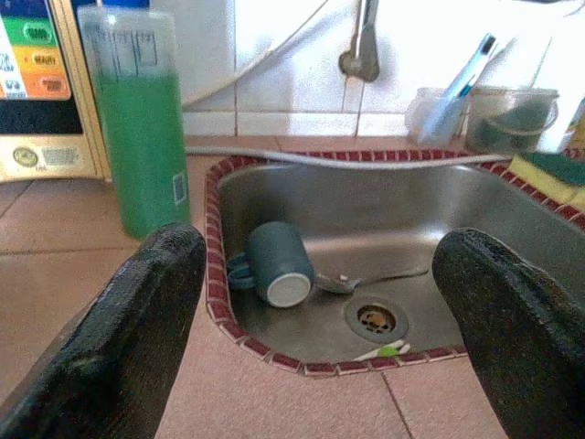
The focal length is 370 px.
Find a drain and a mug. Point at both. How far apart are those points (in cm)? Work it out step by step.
Drain: at (377, 319), depth ≈ 48.2 cm
Mug: at (275, 265), depth ≈ 44.9 cm
Offset in the image plane ≈ 15.1 cm
Depth offset = 48.2 − 44.9 = 3.3 cm
Total distance = √(offset in the image plane² + depth offset²) = √(15.1² + 3.3²) = 15.5 cm
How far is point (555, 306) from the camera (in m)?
0.065
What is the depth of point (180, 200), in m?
0.306
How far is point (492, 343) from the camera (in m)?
0.077
